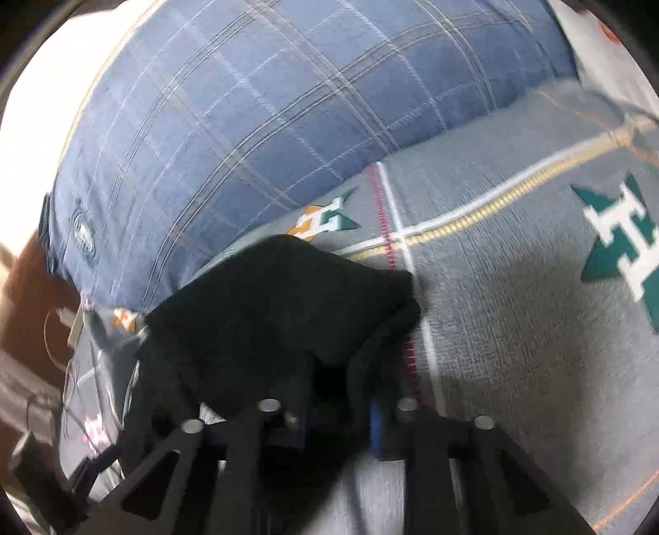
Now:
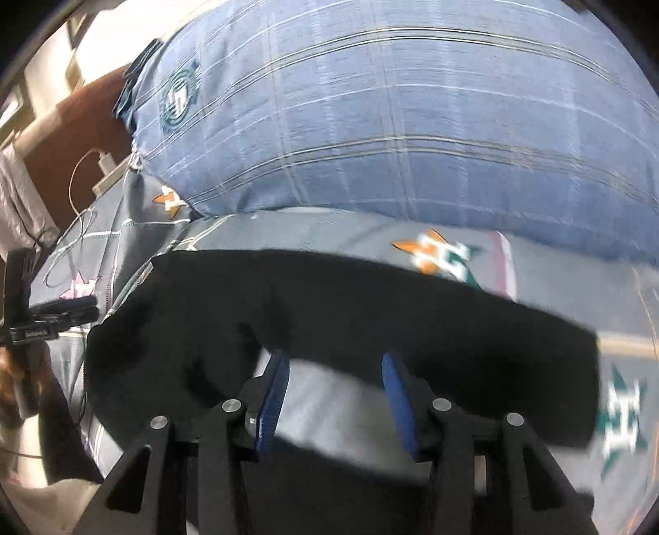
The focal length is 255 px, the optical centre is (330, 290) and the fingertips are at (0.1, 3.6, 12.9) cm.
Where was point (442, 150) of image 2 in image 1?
[268, 135]
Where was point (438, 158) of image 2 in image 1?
[270, 144]
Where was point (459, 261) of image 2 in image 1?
[335, 215]
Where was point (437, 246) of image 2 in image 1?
[313, 217]
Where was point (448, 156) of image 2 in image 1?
[277, 135]
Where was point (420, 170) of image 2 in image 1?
[267, 164]
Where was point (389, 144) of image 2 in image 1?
[230, 164]
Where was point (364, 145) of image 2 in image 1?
[214, 179]
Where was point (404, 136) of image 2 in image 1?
[234, 148]
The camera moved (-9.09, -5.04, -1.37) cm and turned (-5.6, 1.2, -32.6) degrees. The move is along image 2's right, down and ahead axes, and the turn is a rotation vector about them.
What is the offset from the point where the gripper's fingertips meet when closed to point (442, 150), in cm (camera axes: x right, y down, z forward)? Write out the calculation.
Match in image 1: (268, 135)
Lens distortion: too large to triangulate
Depth ≈ 24.6 cm
Right of the camera ≈ 13.1 cm
Down from the camera ≈ -16.4 cm
From the fingertips = (right, down, depth) - fingertips = (13.1, -16.4, 24.6) - (0.1, 3.6, 12.9) = (13.0, -20.0, 11.7) cm
Would closing now pinch that exact spot? no
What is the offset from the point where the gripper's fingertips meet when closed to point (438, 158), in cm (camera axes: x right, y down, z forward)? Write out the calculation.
Match in image 1: (270, 144)
Lens distortion: too large to triangulate
Depth ≈ 25.5 cm
Right of the camera ≈ 12.8 cm
Down from the camera ≈ -15.7 cm
From the fingertips = (right, down, depth) - fingertips = (12.8, -15.7, 25.5) - (0.1, 3.6, 12.9) = (12.7, -19.3, 12.6) cm
Would closing now pinch that exact spot? no
